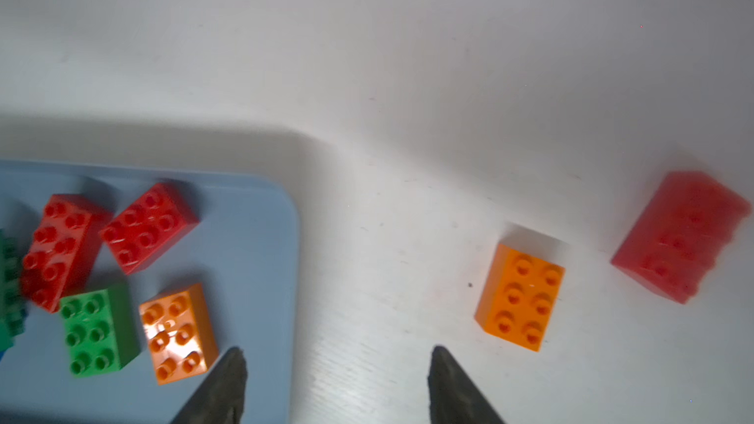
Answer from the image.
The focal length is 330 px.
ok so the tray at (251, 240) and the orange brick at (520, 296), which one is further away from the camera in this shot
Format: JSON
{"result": "tray"}
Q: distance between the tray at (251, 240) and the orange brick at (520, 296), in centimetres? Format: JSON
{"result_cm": 16.5}
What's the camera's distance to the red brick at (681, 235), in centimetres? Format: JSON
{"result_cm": 18.3}
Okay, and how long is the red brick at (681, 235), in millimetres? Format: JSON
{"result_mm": 67}
